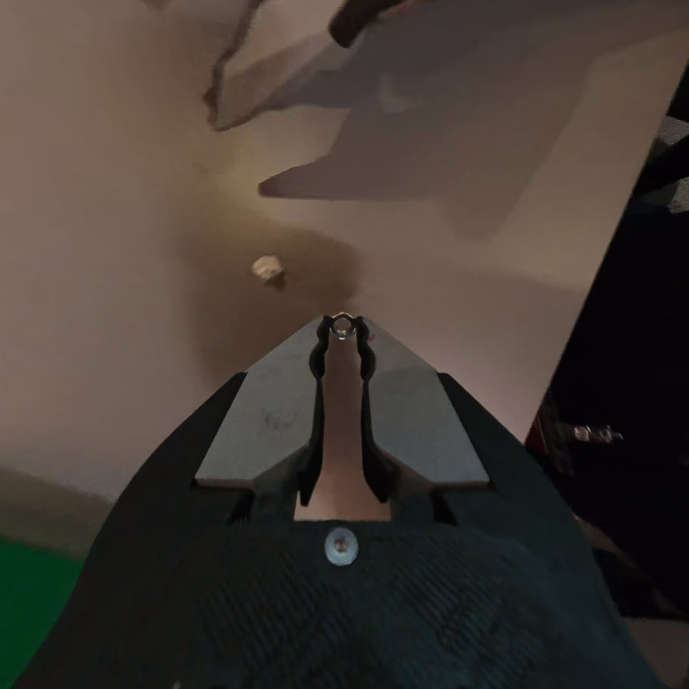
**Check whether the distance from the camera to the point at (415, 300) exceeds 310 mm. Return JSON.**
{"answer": false}

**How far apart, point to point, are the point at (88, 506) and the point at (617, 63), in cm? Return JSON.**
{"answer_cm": 41.9}

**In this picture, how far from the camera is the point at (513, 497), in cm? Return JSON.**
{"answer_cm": 6.1}

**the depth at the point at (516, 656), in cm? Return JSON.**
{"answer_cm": 3.9}

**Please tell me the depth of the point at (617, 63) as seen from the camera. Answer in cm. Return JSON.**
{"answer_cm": 15.7}

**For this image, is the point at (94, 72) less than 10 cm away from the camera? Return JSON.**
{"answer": false}

